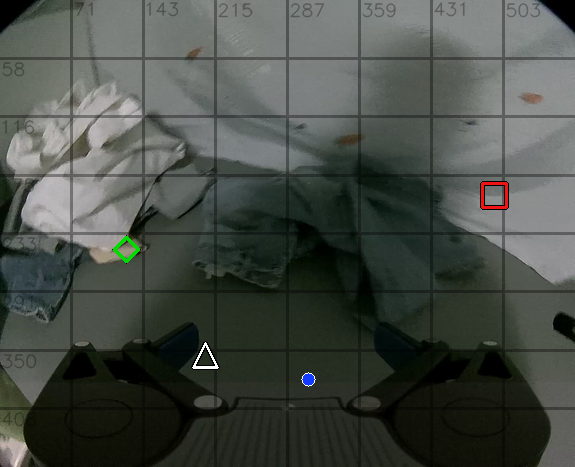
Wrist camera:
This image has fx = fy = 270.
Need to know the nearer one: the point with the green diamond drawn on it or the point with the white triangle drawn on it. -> The point with the white triangle drawn on it is closest.
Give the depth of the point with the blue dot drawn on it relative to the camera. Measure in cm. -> Close to 31.4 centimetres.
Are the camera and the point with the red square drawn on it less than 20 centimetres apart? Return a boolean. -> False
